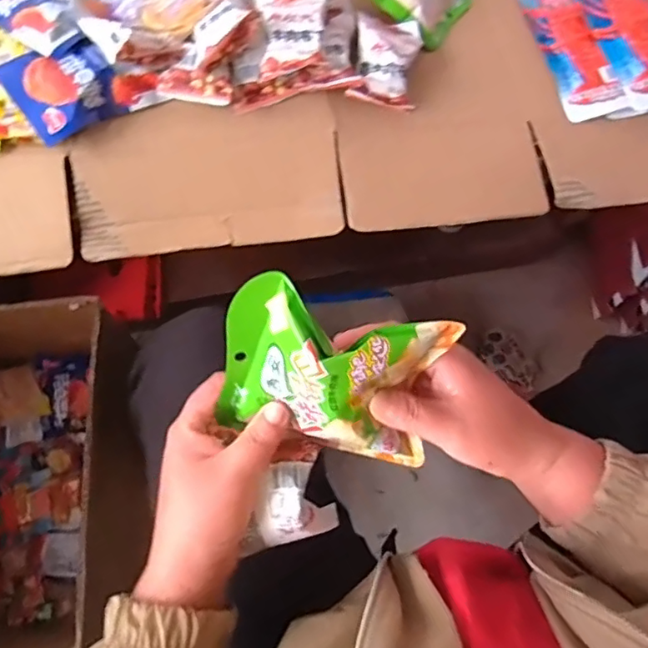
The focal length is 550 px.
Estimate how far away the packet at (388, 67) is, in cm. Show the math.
Edge pixels: (412, 21), (399, 109)
Actual span ≈ 9.9 cm
Apparent span = √((412 - 399)² + (109 - 21)²) = 89 px
Depth = focal length · actual span / apparent span = 550 · 9.9 / 89 = 61.2 cm
